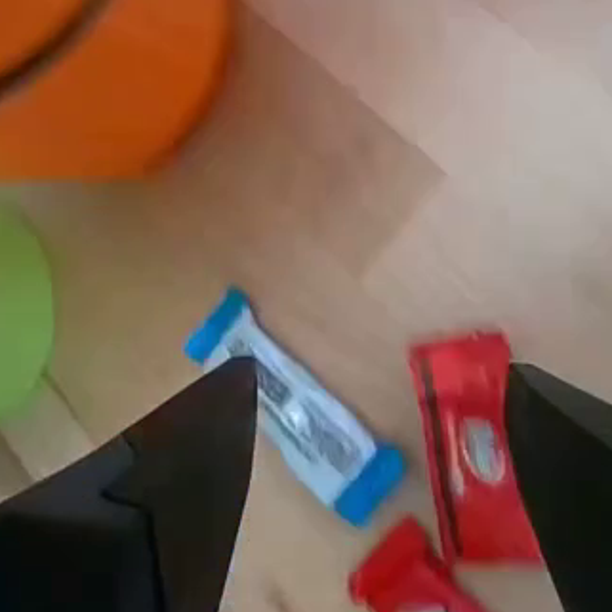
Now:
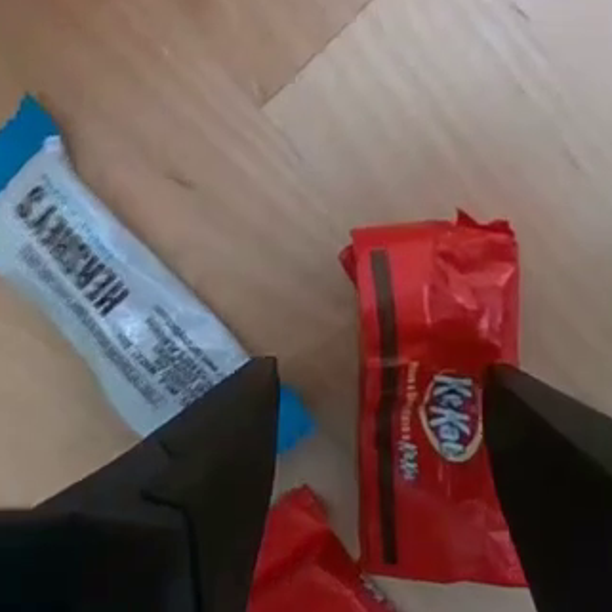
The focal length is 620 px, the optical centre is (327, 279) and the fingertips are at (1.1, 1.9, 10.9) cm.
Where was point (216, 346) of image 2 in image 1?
[345, 422]
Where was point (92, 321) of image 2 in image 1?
[274, 413]
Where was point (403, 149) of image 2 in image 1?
[445, 300]
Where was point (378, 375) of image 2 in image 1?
[436, 425]
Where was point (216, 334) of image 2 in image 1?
[343, 414]
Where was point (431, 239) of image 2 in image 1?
[456, 346]
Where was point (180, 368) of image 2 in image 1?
[324, 437]
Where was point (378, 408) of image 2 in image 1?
[439, 449]
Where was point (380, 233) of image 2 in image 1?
[427, 346]
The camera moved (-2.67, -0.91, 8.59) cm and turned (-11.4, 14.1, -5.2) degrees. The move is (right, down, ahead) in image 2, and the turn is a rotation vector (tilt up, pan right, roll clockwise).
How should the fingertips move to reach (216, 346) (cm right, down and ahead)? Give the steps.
Match in image 1: (345, 422)
Lens distortion: small
Corrected for the turn = (345, 422) rotated by (11.4, -14.1, 5.2) degrees = (184, 292)
Parallax in y = 292 − 346 = -54 px
Pixels from centre = 292 − 279 = 13 px
Depth = (focal length × move down − pixels from centre × move ahead) ÷ parallax = (620 × (-0.91) − 13 × 8.59) ÷ (-54) = (-564.2 − 111.67) ÷ (-54) = -675.87 ÷ (-54) = 12.5 cm
Right of the camera = (x − centre x) × depth ÷ focal length = (216 − 327) × 12.5 ÷ 620 = -2.2 cm
Down from the camera = (y − centre y) × depth ÷ focal length = (346 − 279) × 12.5 ÷ 620 = 1.4 cm
Offset = (right, down, depth) − fingertips = (-2.2, 1.4, 12.5) − (1.1, 1.9, 10.9) = (-3.3, -0.5, 1.6) cm
Would the fingertips close on that exact spot? no
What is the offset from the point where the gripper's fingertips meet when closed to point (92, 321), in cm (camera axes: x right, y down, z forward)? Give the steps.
Match in image 1: (274, 413)
Lens distortion: small
Corrected for the turn = (274, 413) rotated by (11.4, -14.1, 5.2) degrees = (110, 278)
Parallax in y = 278 − 321 = -43 px
Pixels from centre = 278 − 279 = -1 px
Depth = (focal length × move down − pixels from centre × move ahead) ÷ parallax = (620 × (-0.91) − (-1) × 8.59) ÷ (-43) = (-564.2 − (-8.59)) ÷ (-43) = -555.61 ÷ (-43) = 12.9 cm
Right of the camera = (x − centre x) × depth ÷ focal length = (92 − 327) × 12.9 ÷ 620 = -4.9 cm
Down from the camera = (y − centre y) × depth ÷ focal length = (321 − 279) × 12.9 ÷ 620 = 0.9 cm
Offset = (right, down, depth) − fingertips = (-4.9, 0.9, 12.9) − (1.1, 1.9, 10.9) = (-6.0, -1.0, 2.0) cm
Would the fingertips close on that exact spot? no
